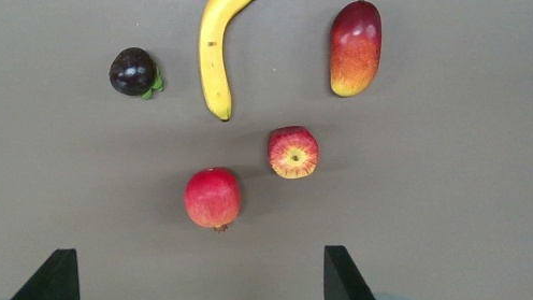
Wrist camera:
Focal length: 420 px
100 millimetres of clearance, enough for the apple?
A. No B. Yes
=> B
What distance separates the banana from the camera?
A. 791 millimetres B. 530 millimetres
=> B
